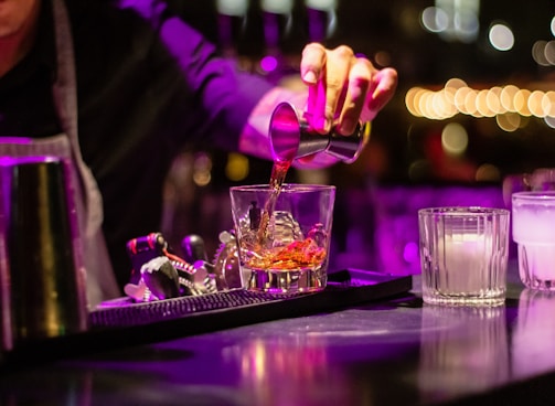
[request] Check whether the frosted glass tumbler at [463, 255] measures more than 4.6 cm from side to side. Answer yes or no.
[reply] Yes.
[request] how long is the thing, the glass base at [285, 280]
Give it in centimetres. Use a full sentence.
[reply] The physical length of the glass base at [285, 280] comes to roughly 6.9 cm.
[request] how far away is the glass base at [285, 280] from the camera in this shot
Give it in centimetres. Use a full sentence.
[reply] The depth of the glass base at [285, 280] is 110.1 cm.
